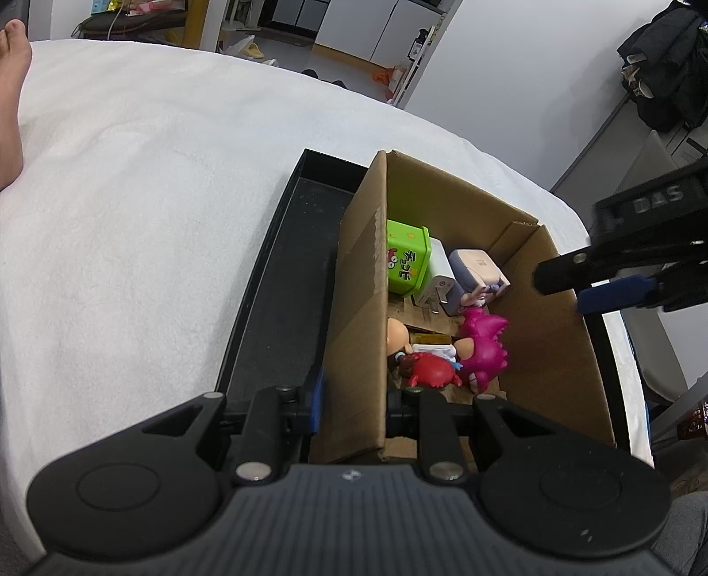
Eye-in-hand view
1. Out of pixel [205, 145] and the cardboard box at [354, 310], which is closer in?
cardboard box at [354, 310]
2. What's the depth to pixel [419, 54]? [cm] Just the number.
128.6
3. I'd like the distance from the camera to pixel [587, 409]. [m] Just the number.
0.156
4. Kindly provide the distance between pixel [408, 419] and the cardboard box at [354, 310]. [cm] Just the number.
6.6
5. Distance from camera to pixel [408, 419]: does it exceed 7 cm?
yep
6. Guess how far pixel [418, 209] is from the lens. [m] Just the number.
0.247
